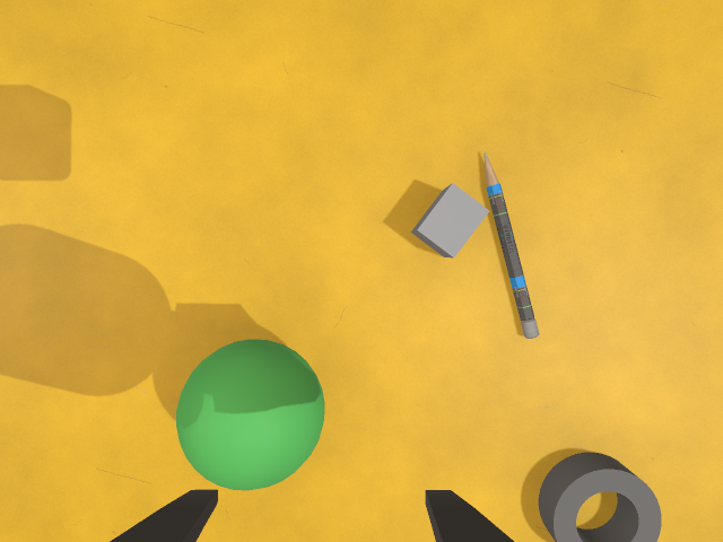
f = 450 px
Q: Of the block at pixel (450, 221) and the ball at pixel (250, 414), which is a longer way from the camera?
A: the block
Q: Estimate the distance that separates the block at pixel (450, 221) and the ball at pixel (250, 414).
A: 12.3 cm
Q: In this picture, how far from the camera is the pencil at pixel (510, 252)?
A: 23.2 cm
